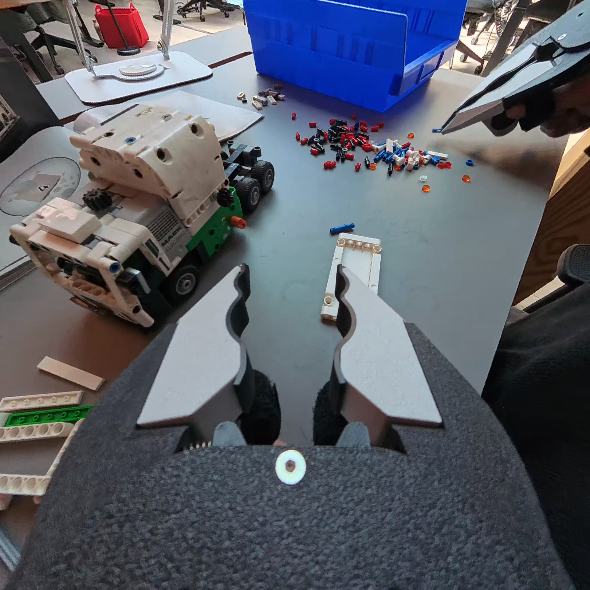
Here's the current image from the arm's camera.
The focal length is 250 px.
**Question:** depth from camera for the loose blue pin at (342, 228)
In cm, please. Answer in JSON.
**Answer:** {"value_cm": 23.8}

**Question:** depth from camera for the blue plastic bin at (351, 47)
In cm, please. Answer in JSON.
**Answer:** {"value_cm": 33.9}

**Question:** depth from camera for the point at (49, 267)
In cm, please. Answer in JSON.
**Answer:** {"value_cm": 15.7}

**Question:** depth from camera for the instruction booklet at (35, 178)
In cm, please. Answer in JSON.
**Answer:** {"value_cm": 27.0}

